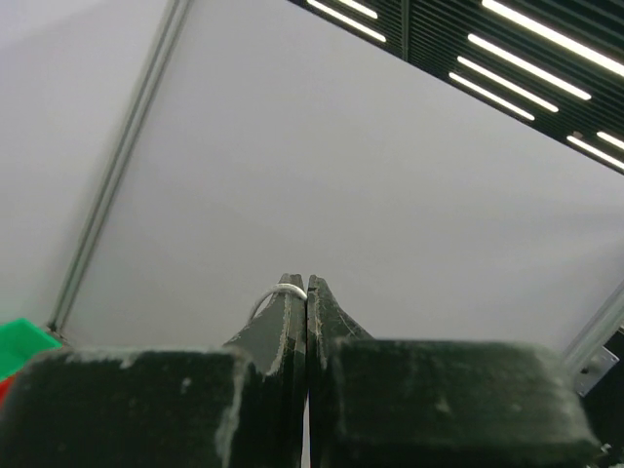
Pixel (126, 34) — depth?
a) 144.6 cm
b) 72.4 cm
Answer: b
what depth is pixel (190, 382) at
a) 13.1 cm
b) 6.5 cm
c) 26.4 cm
d) 3.2 cm
Answer: d
Is distance camera to pixel (370, 236) smaller than 200 cm?
a) No
b) Yes
Answer: b
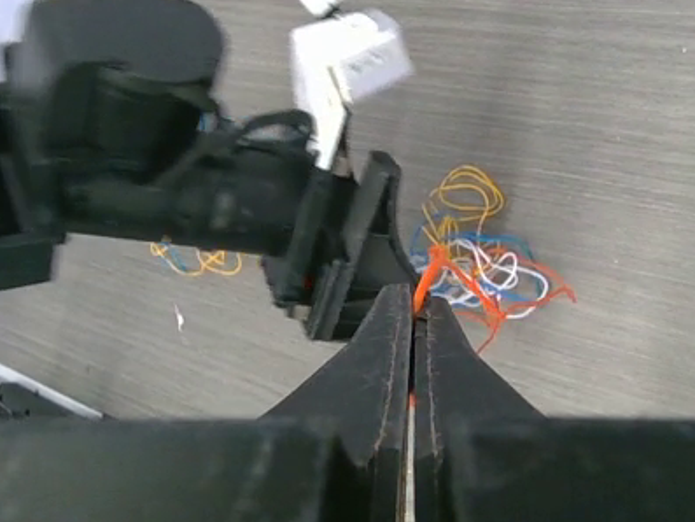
Pixel (112, 169) — depth?
a) 29.1 cm
b) 48.8 cm
c) 17.4 cm
d) 81.7 cm
Answer: a
what depth is pixel (431, 319) at
a) 12.4 cm
b) 8.6 cm
Answer: a
Is distance camera to pixel (226, 466) smaller than 1.7 cm?
a) Yes
b) No
Answer: b
